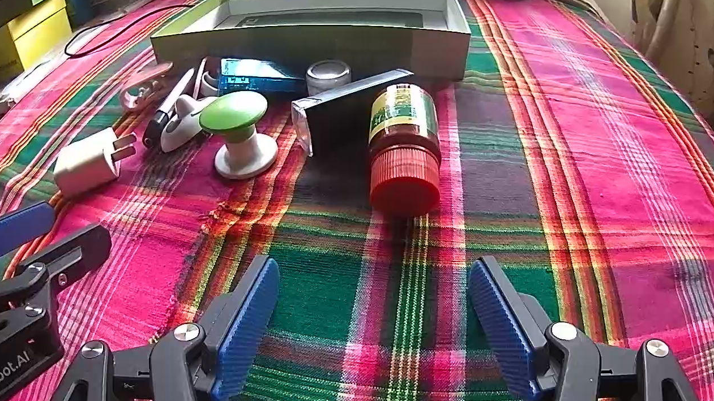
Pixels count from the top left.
Please work out how wide the red-capped bottle at (403, 137) is. Give it in millimeters.

28 mm.

How wide does the orange ribbed cap at (403, 173) measure in millimeters?

25 mm.

depth of the green box at (362, 14)
Give it in millimeters.

318 mm.

what is distance between the red-capped bottle at (403, 137) and the green box at (362, 14)
Give it in millimeters.

231 mm.

